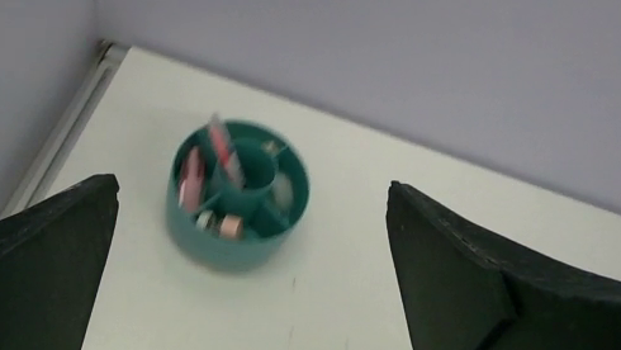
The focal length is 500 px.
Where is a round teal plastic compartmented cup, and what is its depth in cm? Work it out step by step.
Pixel: (266, 155)
Edges: (200, 261), (266, 129)
Span in the image = sqrt((266 - 200)^2 + (261 - 129)^2) = 148 px
Actual span ≈ 16.2 cm
Distance = focal length * actual span / span in the image = 500 * 16.2 / 148 = 54.7 cm
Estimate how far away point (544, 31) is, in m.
0.564
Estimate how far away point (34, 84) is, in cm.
54.5
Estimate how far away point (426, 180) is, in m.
0.708
